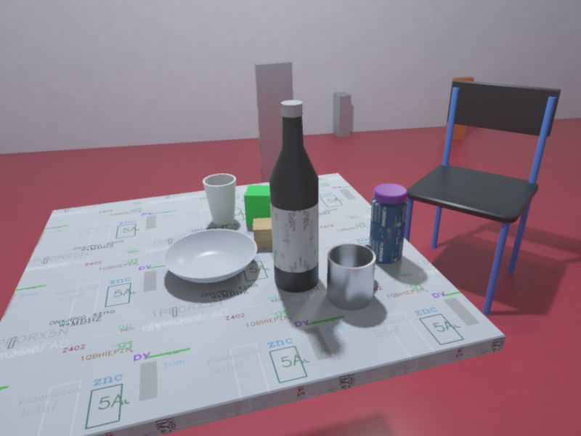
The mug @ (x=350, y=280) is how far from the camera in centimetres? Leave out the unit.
65.4
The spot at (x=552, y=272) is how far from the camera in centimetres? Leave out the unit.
208.5
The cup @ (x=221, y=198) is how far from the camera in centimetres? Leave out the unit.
90.5
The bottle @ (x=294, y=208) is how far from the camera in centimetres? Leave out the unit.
65.1
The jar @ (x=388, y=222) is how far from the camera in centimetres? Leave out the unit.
74.6
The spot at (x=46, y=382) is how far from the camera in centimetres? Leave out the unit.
56.8
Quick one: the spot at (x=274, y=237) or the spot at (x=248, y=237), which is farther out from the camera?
spot at (x=248, y=237)
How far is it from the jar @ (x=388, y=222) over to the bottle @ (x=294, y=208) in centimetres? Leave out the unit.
18.7
